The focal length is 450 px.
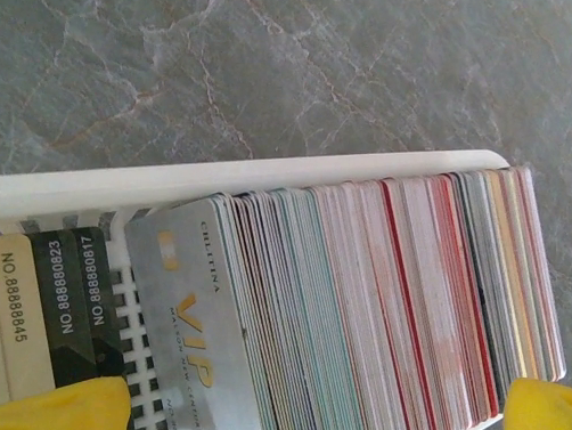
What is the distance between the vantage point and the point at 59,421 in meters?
0.073

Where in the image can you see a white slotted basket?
(178,180)

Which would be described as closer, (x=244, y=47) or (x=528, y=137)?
(x=244, y=47)

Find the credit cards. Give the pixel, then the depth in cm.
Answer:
(382, 327), 12.6 cm

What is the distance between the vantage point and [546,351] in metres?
0.160

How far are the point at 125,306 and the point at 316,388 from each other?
69 millimetres

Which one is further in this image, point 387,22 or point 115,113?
point 387,22

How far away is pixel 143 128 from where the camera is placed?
0.158 metres

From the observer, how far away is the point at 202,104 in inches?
6.64

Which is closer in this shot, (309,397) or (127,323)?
(309,397)

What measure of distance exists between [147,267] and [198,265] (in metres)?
0.031

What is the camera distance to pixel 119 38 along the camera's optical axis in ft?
0.518

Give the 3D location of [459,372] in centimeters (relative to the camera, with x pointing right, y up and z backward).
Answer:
(5.6, -5.1, -13.9)

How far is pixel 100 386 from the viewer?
0.086 metres

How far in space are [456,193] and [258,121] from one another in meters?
0.081

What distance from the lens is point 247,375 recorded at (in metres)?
0.106

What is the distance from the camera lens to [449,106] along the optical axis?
0.230 m

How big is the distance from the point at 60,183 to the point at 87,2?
8.0 cm

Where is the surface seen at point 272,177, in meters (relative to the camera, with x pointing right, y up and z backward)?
(-0.004, 0.011, -0.131)
